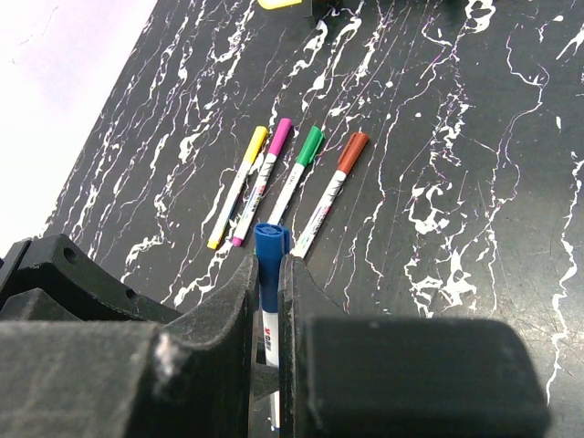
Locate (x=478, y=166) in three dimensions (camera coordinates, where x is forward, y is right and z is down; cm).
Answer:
(27.3, 14.2, -4.3)

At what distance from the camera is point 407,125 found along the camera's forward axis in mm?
314

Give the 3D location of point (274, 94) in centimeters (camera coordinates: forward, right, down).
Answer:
(41.1, -2.1, -14.7)

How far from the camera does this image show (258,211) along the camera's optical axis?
1.196 feet

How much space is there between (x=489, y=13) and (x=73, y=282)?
375mm

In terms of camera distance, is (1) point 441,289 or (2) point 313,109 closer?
(1) point 441,289

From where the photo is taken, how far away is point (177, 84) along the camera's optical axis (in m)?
0.519

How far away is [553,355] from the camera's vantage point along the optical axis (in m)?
0.214

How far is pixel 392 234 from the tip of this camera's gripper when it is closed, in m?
0.164

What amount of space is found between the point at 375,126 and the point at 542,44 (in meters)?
0.141

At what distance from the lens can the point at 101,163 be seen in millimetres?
548

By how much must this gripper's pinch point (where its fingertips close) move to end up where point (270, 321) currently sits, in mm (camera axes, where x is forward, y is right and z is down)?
(9, -2, 27)

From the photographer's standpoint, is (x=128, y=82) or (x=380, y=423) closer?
(x=380, y=423)

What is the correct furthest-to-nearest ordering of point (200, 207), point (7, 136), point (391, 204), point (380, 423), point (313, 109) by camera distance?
point (7, 136) → point (200, 207) → point (313, 109) → point (391, 204) → point (380, 423)

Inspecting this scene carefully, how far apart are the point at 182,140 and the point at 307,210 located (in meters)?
0.226

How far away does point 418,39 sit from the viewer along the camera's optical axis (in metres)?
0.340

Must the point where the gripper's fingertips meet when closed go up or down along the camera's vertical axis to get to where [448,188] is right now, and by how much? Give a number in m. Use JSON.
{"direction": "up", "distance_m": 0.043}

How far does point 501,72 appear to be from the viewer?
289mm

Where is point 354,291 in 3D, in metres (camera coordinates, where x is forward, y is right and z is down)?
(0.287, 0.049, 0.055)

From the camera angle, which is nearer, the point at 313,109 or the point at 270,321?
the point at 270,321

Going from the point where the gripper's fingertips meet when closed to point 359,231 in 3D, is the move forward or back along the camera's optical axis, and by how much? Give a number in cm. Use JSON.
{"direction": "forward", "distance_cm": 15.4}

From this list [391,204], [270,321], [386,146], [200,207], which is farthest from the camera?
[200,207]

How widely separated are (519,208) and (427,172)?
0.234 feet

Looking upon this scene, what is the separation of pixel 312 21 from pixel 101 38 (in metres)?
0.406

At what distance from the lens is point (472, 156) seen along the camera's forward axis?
0.910 feet

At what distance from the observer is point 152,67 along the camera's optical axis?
57.3cm

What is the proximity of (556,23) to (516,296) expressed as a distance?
0.220m
